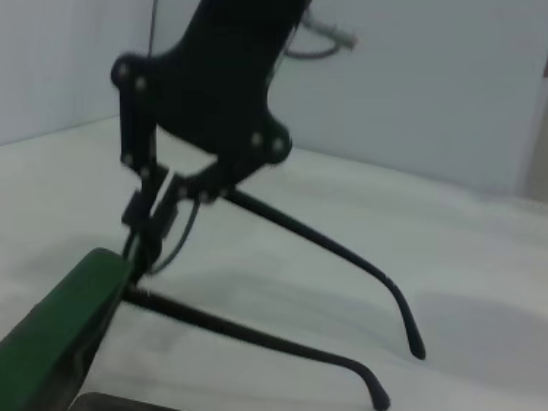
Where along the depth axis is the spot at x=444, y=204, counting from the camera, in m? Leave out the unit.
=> 0.785
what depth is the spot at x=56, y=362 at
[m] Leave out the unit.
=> 0.253
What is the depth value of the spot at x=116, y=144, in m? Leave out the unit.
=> 0.796
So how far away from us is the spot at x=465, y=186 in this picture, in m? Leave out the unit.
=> 0.856
